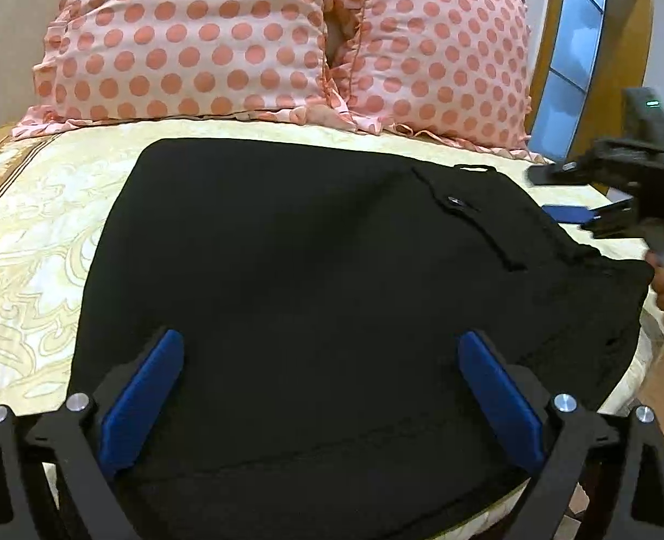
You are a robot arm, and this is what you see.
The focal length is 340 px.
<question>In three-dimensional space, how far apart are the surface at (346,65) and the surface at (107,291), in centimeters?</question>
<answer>Somewhere around 51.7 cm.</answer>
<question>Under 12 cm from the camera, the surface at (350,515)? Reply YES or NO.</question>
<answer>YES</answer>
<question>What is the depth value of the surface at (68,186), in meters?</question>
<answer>Estimated at 0.202 m.</answer>
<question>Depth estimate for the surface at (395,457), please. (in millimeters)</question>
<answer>Roughly 94 mm.</answer>
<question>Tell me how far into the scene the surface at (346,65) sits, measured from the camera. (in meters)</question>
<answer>Its depth is about 0.481 m.</answer>
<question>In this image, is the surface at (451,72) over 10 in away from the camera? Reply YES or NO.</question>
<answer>YES</answer>
